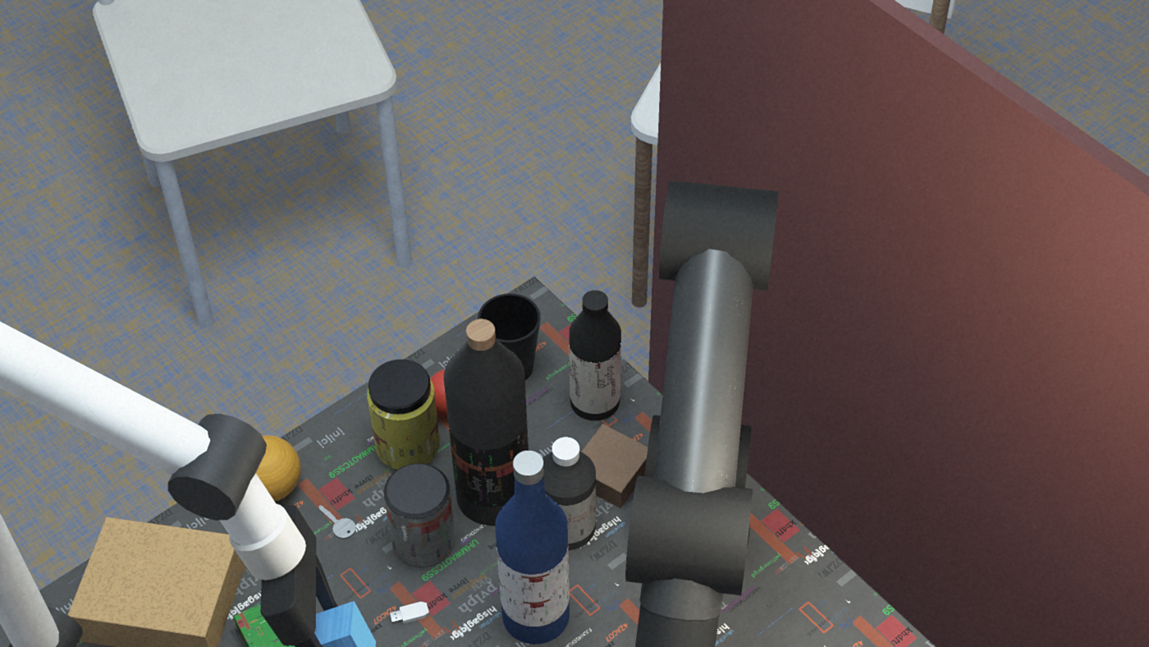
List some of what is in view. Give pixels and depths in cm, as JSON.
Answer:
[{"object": "box", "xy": [157, 586], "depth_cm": 196.8}]

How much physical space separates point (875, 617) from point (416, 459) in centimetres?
56.3

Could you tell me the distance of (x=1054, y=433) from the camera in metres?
1.979

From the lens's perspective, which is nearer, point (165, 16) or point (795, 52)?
point (795, 52)

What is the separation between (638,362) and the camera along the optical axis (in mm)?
3176

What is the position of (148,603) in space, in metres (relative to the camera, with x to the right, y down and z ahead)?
(-0.468, 0.308, 1.955)

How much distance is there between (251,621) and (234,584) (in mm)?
61

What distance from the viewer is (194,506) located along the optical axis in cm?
142.3

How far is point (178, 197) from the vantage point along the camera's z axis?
297.2 centimetres

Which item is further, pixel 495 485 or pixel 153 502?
pixel 153 502

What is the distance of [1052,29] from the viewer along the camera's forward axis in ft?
12.198

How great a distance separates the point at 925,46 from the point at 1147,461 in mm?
496

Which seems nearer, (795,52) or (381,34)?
(795,52)

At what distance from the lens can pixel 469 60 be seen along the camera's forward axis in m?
3.673

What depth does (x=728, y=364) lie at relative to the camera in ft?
5.549

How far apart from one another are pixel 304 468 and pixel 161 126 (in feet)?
3.227

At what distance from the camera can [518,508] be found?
181.6 cm

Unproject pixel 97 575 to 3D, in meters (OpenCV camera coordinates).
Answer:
(-0.530, 0.279, 1.978)
